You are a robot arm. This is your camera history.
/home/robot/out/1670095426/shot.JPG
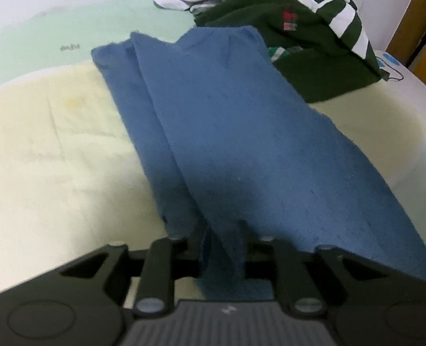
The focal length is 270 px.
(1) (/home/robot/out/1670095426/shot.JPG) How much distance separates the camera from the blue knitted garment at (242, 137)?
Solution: I'd estimate 19 centimeters.
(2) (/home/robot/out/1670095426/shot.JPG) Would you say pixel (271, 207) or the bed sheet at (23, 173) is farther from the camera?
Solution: the bed sheet at (23, 173)
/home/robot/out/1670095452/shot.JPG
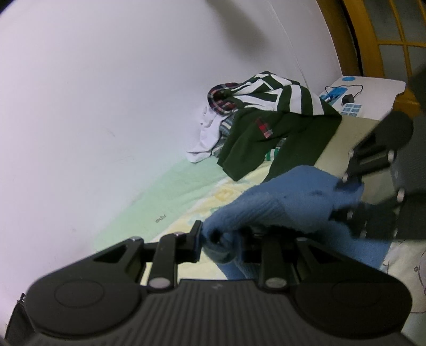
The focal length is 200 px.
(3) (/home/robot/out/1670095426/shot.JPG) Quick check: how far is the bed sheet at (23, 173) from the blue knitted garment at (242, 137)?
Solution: My estimate is 18 centimeters.
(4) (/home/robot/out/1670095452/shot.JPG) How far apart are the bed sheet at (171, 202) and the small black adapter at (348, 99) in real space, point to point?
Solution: About 85 centimeters.
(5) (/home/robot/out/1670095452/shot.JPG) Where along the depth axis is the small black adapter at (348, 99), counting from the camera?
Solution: 71 centimeters or so.
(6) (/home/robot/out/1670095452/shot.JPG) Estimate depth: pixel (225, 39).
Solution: Depth: 61 centimeters.
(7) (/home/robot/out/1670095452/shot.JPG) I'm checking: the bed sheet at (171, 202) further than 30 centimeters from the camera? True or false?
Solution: True
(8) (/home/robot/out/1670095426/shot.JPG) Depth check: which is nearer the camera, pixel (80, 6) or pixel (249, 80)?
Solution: pixel (249, 80)
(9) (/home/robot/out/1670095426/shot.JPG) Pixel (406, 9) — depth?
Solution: Approximately 91 centimeters.
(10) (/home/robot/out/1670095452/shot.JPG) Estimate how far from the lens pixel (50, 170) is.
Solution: Close to 43 centimeters.
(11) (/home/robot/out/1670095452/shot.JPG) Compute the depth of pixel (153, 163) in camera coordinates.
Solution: Roughly 60 centimeters.
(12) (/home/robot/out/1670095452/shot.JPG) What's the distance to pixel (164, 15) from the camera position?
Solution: Pixel (164, 15) sits about 48 centimeters away.
